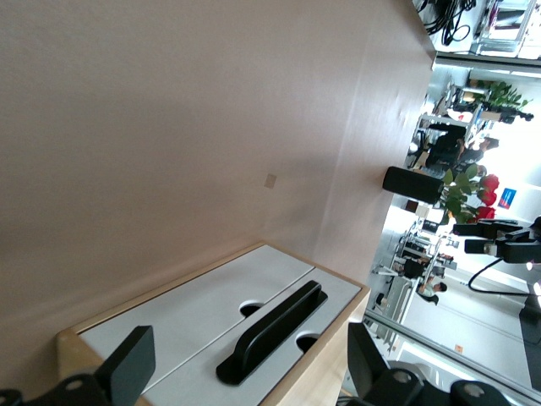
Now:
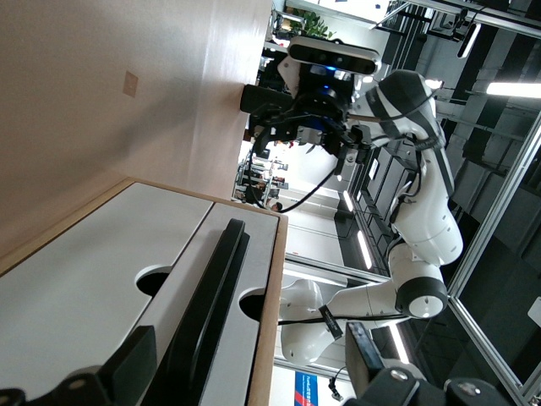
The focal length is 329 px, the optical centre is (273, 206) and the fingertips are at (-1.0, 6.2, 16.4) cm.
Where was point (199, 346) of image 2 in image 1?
[251, 346]
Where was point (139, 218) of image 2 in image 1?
[259, 269]
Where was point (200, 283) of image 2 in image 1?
[268, 314]
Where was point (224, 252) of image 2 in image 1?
[292, 300]
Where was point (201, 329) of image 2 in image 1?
[254, 337]
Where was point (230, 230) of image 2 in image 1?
[305, 287]
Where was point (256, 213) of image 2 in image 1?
[344, 281]
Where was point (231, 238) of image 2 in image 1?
[302, 292]
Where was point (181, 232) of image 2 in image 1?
[280, 283]
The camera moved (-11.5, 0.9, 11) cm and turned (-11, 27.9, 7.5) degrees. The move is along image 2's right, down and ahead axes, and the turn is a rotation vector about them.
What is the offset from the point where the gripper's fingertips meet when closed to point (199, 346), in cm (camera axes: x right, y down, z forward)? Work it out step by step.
Match in image 1: (251, 346)
Lens distortion: small
Without the rotation = (251, 346) rotated by (11, -27.9, -7.5) degrees = (95, 303)
Parallax in x = 95 − 199 = -104 px
Pixels from centre = 95 − 273 = -178 px
Depth = (focal length × move right − pixels from centre × move ahead) / parallax = (329 × (-11.5) − (-178) × 11) / (-104) = (-3783.5 − (-1958)) / (-104) = -1825.5 / (-104) = 17.6 cm
Right of the camera = (x − centre x) × depth / focal length = (199 − 273) × 17.6 / 329 = -4.0 cm
Down from the camera = (y − centre y) × depth / focal length = (346 − 206) × 17.6 / 329 = 7.5 cm
Offset = (right, down, depth) − fingertips = (-4.0, 7.5, 17.6) − (-1.0, 6.2, 16.4) = (-3.0, 1.3, 1.2) cm
Between the fingers? maybe
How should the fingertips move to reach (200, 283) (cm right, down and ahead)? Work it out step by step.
Match in image 1: (268, 314)
Lens distortion: small
Without the rotation = (268, 314) rotated by (11, -27.9, -7.5) degrees = (109, 266)
Parallax in x = 109 − 200 = -91 px
Pixels from centre = 109 − 273 = -164 px
Depth = (focal length × move right − pixels from centre × move ahead) / parallax = (329 × (-11.5) − (-164) × 11) / (-91) = (-3783.5 − (-1804)) / (-91) = -1979.5 / (-91) = 21.8 cm
Right of the camera = (x − centre x) × depth / focal length = (200 − 273) × 21.8 / 329 = -4.8 cm
Down from the camera = (y − centre y) × depth / focal length = (283 − 206) × 21.8 / 329 = 5.1 cm
Offset = (right, down, depth) − fingertips = (-4.8, 5.1, 21.8) − (-1.0, 6.2, 16.4) = (-3.8, -1.1, 5.4) cm
Between the fingers? no
